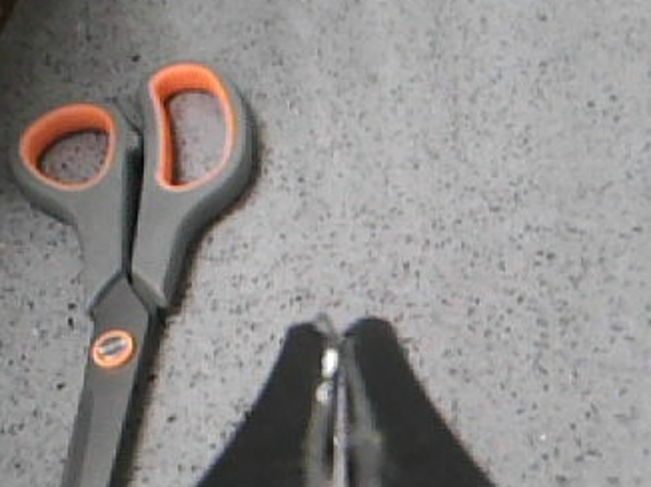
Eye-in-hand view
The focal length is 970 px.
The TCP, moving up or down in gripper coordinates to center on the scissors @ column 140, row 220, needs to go 5.4 cm down.
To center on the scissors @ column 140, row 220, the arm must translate left.
